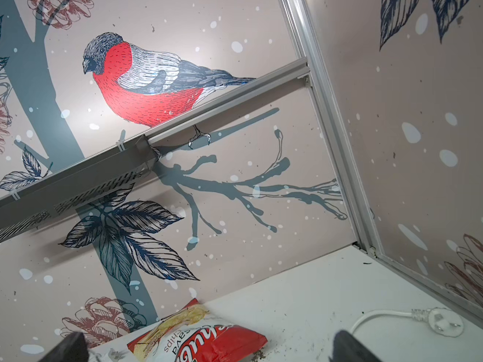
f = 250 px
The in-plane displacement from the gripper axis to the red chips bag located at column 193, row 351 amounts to 0.022 m left and 0.291 m down.
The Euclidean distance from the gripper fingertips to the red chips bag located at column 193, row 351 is 0.348 m.
